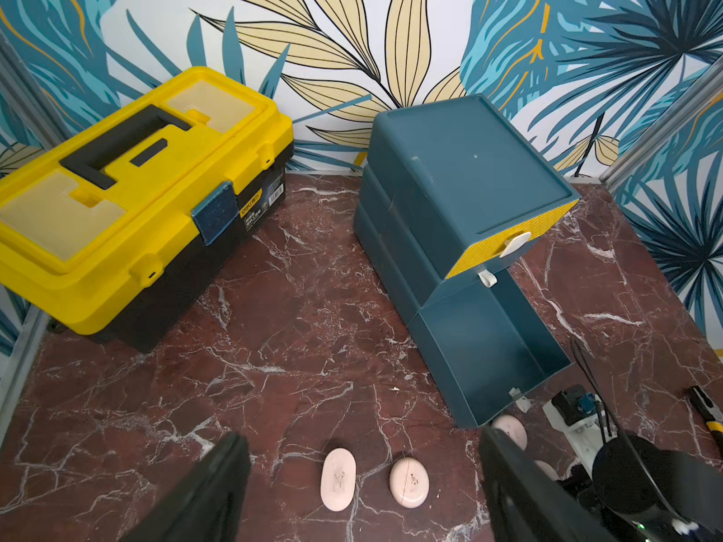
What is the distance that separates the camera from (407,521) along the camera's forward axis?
1.223 feet

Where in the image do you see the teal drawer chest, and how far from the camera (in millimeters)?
(459, 187), 343 millimeters

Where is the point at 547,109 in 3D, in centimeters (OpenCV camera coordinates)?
(38.7, -31.5, 62.5)

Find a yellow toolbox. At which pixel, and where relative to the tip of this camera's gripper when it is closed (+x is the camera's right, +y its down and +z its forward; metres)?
(117,206), offset (-0.251, -0.112, 0.217)

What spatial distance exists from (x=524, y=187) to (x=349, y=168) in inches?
15.31

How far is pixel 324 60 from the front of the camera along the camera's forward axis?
1.590 feet

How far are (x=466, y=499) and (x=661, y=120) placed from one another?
86.1 cm

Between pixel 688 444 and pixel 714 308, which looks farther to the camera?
pixel 714 308

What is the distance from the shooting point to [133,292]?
1.028 feet

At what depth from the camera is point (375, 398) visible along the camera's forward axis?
1.428 ft

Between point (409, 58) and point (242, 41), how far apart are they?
261mm

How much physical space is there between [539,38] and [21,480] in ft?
2.982

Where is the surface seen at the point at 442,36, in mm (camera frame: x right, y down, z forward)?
(130, -352, 484)

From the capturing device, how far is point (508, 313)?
0.523 meters

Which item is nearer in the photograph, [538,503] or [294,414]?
[538,503]

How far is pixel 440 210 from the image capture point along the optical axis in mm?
325

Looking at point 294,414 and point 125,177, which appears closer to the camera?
point 125,177

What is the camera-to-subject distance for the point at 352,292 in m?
0.509

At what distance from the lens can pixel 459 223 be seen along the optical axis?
1.034 feet
